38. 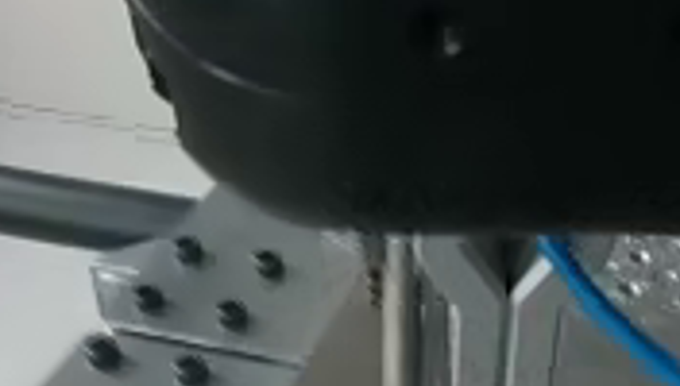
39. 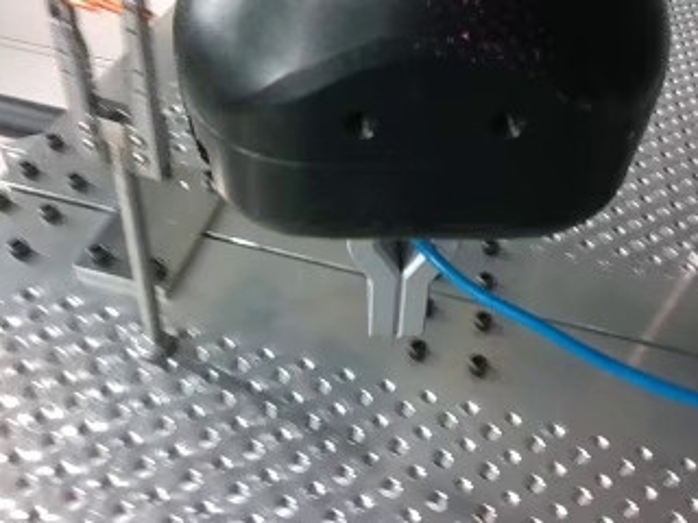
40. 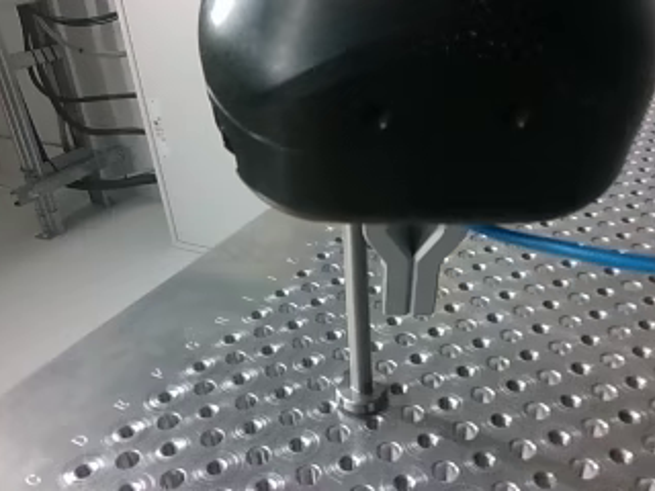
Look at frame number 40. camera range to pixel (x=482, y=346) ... 26.1 centimetres.
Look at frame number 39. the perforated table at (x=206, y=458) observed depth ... 27.7 centimetres.
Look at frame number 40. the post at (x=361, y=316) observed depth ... 21.2 centimetres.
